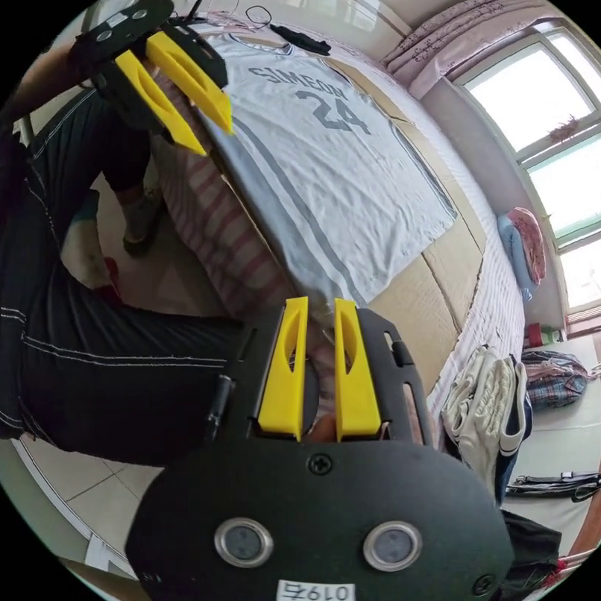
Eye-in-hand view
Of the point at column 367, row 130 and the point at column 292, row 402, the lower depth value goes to the point at column 292, row 402.
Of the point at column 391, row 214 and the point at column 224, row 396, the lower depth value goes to the point at column 224, row 396.
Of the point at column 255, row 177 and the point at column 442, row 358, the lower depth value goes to the point at column 255, row 177.
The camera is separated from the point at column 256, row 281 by 32.1 centimetres.
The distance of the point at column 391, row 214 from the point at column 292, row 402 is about 43.7 centimetres.
